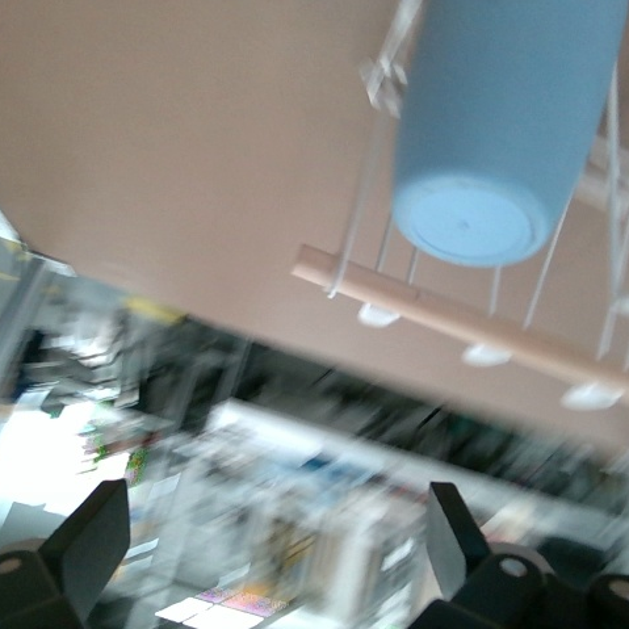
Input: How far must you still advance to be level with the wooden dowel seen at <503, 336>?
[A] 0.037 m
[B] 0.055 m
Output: B
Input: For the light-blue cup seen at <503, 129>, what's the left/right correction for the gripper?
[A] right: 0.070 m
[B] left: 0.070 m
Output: A
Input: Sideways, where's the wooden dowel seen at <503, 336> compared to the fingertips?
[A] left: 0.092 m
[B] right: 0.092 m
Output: B
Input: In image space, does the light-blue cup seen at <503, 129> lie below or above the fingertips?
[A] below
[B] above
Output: B
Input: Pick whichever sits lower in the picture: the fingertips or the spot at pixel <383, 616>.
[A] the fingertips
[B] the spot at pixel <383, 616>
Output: B
